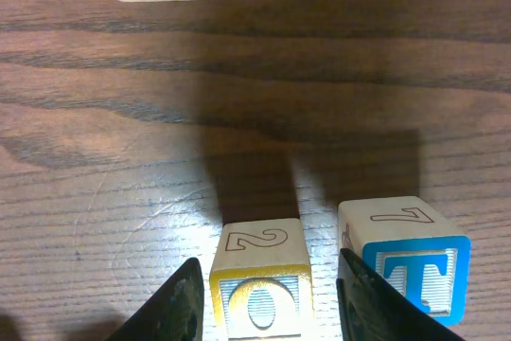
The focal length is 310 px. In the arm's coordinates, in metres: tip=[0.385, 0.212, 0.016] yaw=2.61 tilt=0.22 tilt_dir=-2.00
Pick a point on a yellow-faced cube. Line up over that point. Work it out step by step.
Yellow-faced cube: at (261, 268)
Spot straight below the gripper: (261, 281)
Error right in the picture ≈ 0.000 m
Error up in the picture ≈ 0.010 m
Picture right, in the arm's axes = (cos(yaw), sin(yaw)) = (cos(2.61), sin(2.61)) = (-0.862, 0.507)
Picture up, in the arm's axes = (-sin(yaw), cos(yaw)) = (-0.507, -0.862)
Move = error right × picture right + error up × picture up = 0.000 × (-0.862, 0.507) + 0.010 × (-0.507, -0.862) = (-0.005, -0.009) m
Target = tip + move = (0.385, 0.212) + (-0.005, -0.009) = (0.380, 0.203) m
Length of the move = √((-0.005)² + (-0.009)²) = 0.010 m
Lined up to begin with (within 0.02 m)? 0.010 < 0.02, so yes
